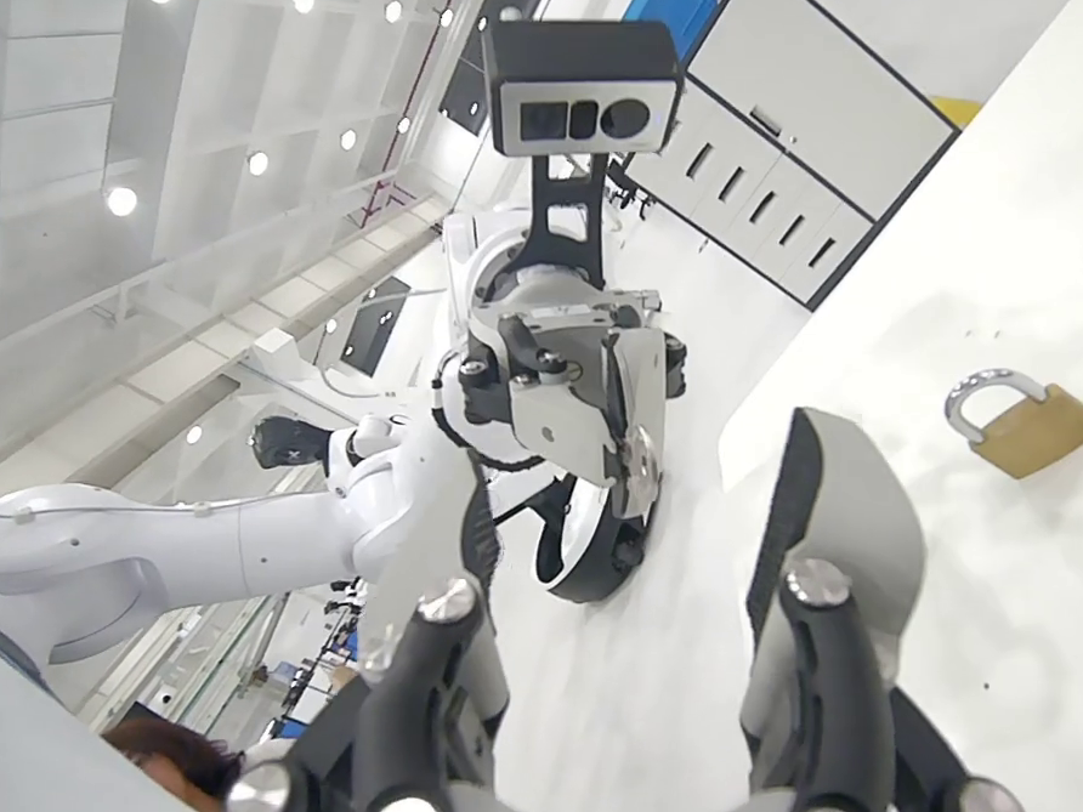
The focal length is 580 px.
Q: Measure how far the thin silver key at (x=642, y=464) and the brass padlock at (x=1027, y=427) are from each other. Measure in centimeters. Roughly is fine. Leave out the unit.
A: 19
Q: Measure the width of the brass padlock from the image. Measure in centimeters. Roughly is fine. Leave out the unit.
A: 4
